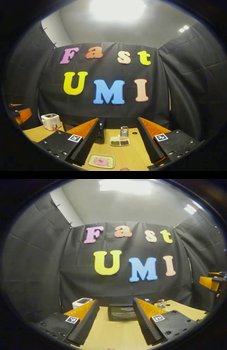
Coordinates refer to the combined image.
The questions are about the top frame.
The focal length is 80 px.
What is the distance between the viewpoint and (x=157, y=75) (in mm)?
813

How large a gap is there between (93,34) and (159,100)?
264.7 centimetres

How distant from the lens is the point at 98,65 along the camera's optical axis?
84.5cm

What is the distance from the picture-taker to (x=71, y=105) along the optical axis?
0.72 meters

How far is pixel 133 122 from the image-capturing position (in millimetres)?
699

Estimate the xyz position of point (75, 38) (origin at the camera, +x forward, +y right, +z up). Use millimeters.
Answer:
(1933, -1400, 1890)

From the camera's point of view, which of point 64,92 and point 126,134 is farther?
point 64,92

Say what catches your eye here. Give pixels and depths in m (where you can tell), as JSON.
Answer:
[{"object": "pink round food", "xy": [100, 162]}, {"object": "divided dish", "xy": [119, 141], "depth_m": 0.458}]

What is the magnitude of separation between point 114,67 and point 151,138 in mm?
836

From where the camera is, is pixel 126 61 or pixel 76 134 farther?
pixel 126 61

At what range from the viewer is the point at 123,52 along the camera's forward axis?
0.92 metres

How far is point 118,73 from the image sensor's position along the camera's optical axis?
0.82m

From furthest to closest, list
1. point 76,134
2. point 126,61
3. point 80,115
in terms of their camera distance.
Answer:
1. point 126,61
2. point 80,115
3. point 76,134

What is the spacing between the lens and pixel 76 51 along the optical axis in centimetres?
92.4

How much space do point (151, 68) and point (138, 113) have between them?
2.059ft

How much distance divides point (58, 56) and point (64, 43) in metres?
1.72

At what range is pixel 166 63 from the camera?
771mm

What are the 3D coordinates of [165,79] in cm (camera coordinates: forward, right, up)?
(77.8, 64.0, 8.3)
